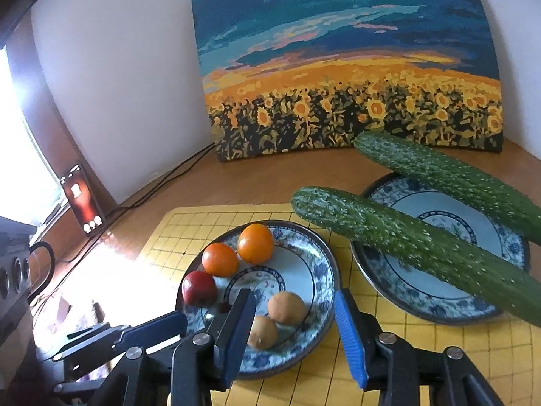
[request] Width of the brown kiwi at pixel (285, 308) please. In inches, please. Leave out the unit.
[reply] 1.1
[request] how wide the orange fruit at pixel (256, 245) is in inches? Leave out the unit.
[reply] 1.2
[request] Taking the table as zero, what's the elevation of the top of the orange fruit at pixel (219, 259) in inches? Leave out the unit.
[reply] 1.4
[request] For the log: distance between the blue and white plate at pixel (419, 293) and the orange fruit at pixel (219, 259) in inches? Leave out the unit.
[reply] 6.5
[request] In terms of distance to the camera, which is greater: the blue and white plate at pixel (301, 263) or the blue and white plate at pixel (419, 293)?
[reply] blue and white plate at pixel (301, 263)
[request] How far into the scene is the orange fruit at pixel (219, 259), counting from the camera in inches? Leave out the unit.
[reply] 7.6
